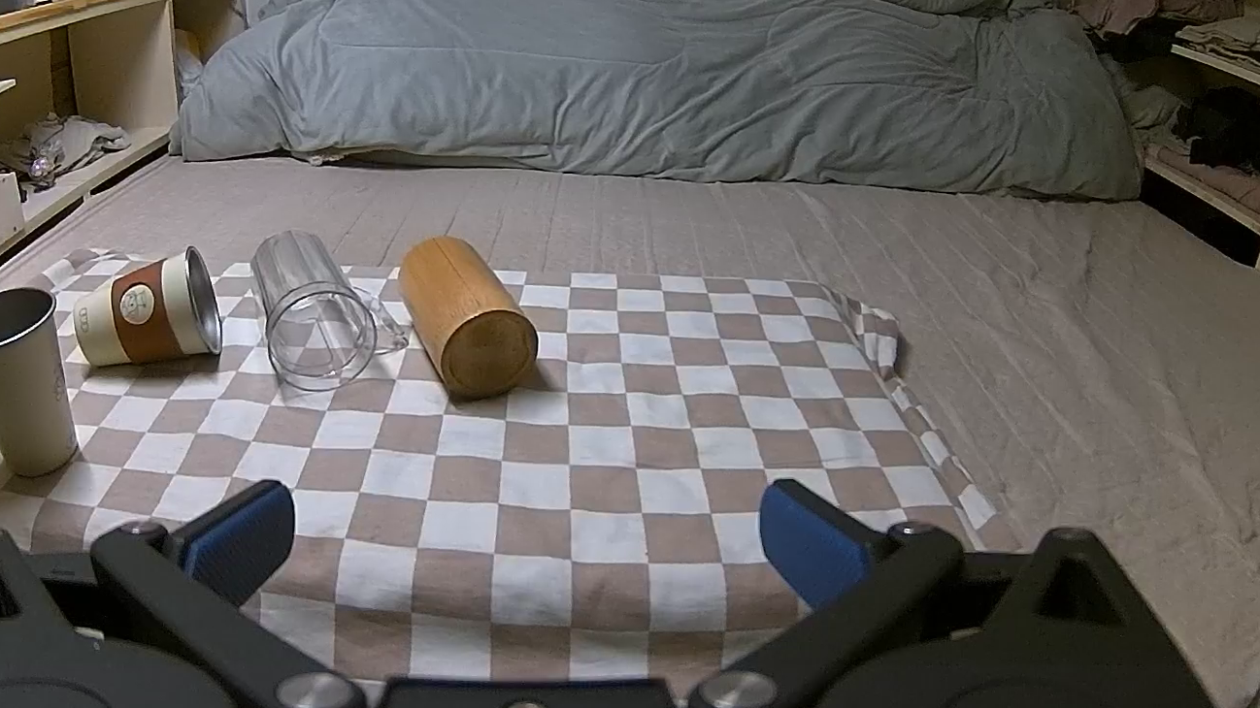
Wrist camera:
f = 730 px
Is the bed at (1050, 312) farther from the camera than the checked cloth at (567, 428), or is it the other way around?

the bed

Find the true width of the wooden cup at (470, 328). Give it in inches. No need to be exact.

3 in

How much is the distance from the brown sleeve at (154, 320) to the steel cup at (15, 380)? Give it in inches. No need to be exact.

5 in

